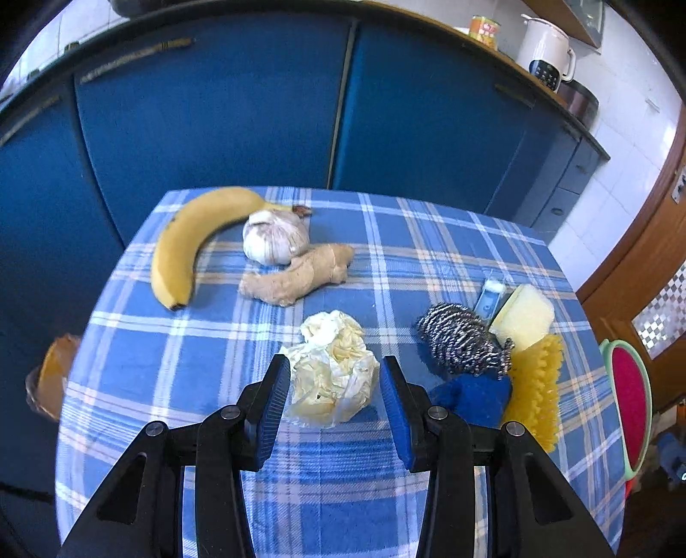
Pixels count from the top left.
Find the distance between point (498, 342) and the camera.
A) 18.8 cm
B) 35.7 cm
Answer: A)
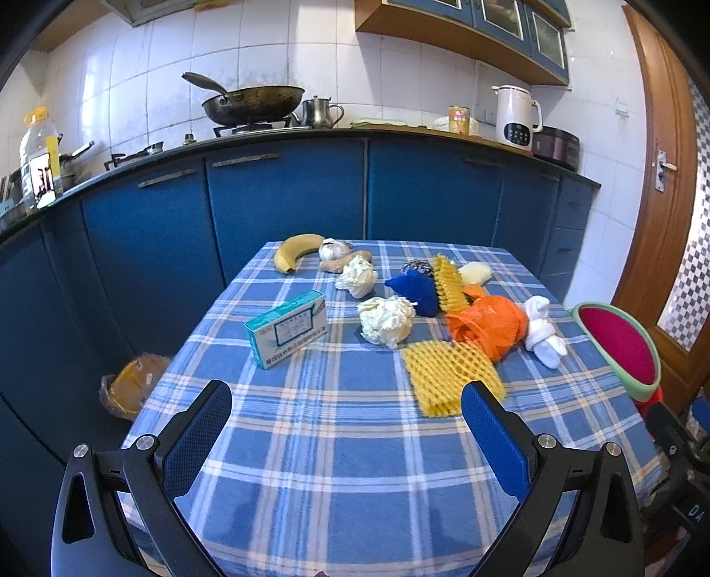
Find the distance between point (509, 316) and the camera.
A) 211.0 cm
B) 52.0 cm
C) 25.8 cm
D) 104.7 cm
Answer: C)
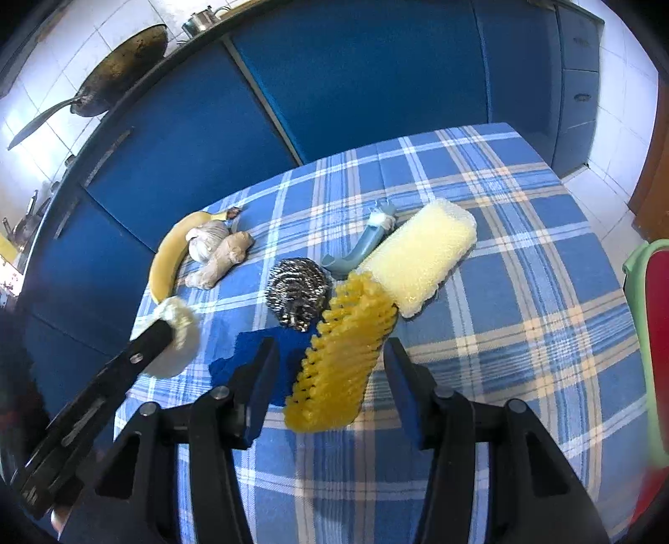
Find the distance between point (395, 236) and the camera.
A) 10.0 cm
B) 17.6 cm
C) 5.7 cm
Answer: B)
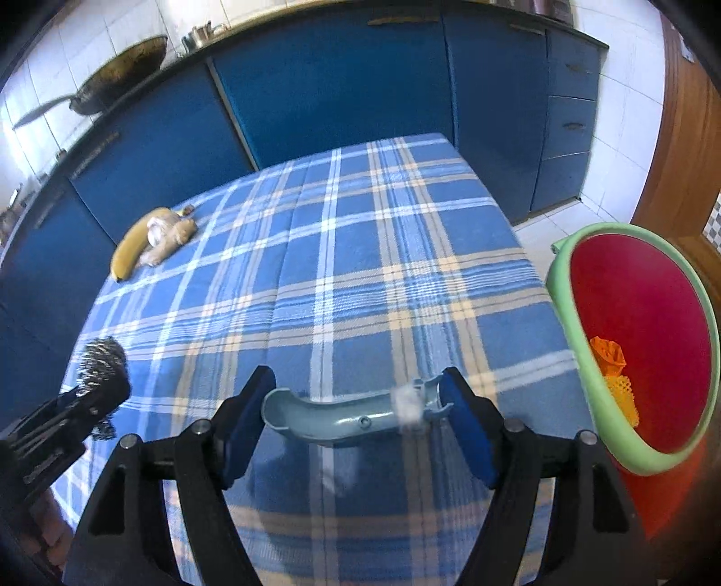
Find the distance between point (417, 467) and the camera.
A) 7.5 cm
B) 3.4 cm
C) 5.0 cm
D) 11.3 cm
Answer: D)
